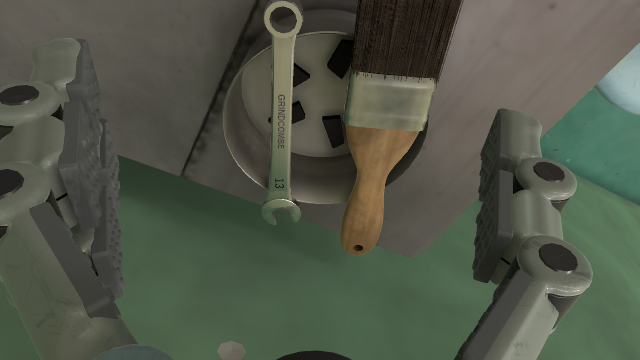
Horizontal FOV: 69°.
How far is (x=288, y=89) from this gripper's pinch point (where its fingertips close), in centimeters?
14.0

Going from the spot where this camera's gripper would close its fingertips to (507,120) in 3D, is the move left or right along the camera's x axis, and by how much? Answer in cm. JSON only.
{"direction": "right", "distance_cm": 6.1}

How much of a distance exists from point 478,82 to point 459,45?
3.5 cm

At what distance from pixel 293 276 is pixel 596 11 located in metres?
0.408

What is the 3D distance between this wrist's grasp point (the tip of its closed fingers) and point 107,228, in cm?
6.4

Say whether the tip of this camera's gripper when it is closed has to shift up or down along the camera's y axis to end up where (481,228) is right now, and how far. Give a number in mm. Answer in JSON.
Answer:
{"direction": "down", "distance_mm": 31}

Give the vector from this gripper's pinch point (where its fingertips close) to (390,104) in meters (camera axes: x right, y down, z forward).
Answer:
(0.047, -0.026, 0.129)

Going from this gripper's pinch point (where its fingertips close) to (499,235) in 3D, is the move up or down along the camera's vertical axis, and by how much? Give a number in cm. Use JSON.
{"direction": "down", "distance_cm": 3.1}

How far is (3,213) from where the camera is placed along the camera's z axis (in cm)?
7.7

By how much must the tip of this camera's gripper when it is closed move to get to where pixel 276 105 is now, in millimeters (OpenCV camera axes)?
(-21, -27, 142)

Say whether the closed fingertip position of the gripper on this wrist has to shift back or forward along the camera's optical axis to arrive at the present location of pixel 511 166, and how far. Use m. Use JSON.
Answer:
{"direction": "back", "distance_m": 0.019}

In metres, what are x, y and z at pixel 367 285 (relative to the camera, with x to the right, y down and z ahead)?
(0.063, 0.141, 0.617)

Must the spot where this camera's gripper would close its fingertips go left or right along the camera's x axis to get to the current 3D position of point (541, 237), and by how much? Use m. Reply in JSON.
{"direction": "right", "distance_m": 0.054}

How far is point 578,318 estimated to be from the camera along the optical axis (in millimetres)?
818

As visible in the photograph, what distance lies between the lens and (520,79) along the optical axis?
1.113 feet

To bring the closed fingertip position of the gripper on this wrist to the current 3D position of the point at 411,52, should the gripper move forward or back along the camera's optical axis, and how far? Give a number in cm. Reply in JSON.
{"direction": "forward", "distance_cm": 10.7}

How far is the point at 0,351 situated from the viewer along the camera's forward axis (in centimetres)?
36.5

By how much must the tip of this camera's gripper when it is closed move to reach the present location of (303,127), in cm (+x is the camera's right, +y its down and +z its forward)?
(-0.7, -2.2, 21.7)

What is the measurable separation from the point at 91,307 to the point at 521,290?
76 millimetres

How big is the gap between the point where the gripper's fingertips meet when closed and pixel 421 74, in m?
0.139
